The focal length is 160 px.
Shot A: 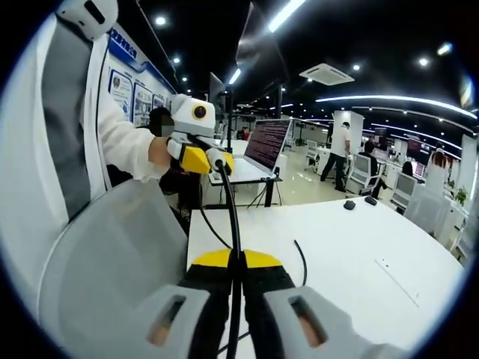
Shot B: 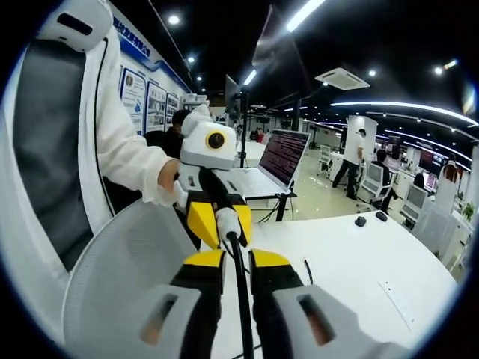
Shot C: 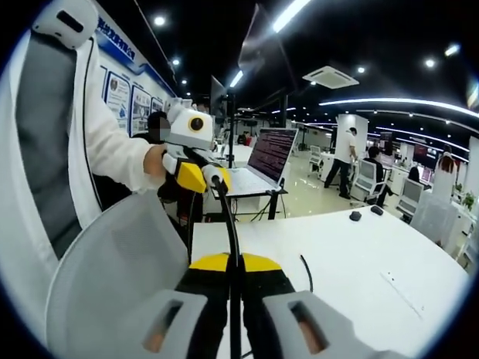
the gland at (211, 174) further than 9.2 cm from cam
Yes.
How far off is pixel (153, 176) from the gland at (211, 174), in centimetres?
Between the gland at (211, 174) and pixel (153, 176), the distance is 18.1 cm.
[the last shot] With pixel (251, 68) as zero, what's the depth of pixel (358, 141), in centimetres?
The offset in depth of pixel (358, 141) relative to pixel (251, 68) is 390.2 cm.
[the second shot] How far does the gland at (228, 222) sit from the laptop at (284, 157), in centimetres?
The 3D distance between the laptop at (284, 157) and the gland at (228, 222) comes to 58.6 cm.
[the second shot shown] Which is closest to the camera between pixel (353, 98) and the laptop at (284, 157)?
Of pixel (353, 98) and the laptop at (284, 157), the lower depth value goes to the laptop at (284, 157).
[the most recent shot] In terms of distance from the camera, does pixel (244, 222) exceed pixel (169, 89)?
No.
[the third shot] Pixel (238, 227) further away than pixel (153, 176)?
Yes.
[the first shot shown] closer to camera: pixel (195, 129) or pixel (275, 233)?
Looking at pixel (195, 129) and pixel (275, 233), what sits nearer the lens is pixel (195, 129).
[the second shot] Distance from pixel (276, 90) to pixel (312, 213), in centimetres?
The 3D distance between pixel (312, 213) and pixel (276, 90) comes to 210.5 cm.
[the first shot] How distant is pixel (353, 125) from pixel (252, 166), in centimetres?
Going straight from pixel (252, 166) to pixel (353, 125) covers 584.8 cm.
